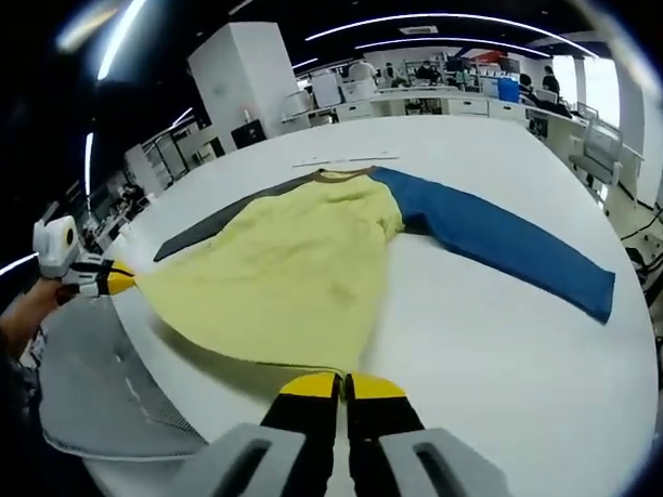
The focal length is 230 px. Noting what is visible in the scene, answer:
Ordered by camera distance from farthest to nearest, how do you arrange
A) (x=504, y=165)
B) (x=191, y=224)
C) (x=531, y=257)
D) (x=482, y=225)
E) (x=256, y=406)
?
(x=191, y=224) > (x=504, y=165) > (x=482, y=225) > (x=531, y=257) > (x=256, y=406)

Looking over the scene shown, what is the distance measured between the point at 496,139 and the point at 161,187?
6.706 m

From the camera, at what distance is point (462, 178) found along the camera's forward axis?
342mm

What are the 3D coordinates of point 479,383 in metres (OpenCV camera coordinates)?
(0.108, 0.097, 0.118)

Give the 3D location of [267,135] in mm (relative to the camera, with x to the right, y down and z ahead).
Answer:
(-808, -1424, 2544)

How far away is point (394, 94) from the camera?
216.3 centimetres

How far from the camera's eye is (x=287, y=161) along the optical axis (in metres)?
0.668

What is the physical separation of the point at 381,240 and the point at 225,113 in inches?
132.89

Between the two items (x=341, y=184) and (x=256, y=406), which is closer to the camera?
(x=256, y=406)

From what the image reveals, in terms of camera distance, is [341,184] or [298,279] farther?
[341,184]

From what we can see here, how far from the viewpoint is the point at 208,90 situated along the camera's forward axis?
239.1 centimetres

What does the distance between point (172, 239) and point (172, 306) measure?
0.392 metres

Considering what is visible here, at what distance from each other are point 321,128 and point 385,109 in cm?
187.9

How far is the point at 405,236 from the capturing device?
266 mm

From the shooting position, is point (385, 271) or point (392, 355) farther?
point (385, 271)

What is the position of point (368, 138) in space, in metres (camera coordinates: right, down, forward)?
(0.113, -0.345, 0.644)

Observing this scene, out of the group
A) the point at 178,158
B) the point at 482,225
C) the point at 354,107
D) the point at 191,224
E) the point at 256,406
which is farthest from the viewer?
the point at 178,158

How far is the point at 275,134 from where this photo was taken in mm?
2629

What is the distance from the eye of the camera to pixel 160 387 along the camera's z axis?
0.188 meters

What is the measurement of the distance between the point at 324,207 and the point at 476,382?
0.989ft

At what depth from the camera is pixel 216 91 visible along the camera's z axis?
7.795ft

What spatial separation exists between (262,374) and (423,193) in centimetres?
31.7

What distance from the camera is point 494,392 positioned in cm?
10.8
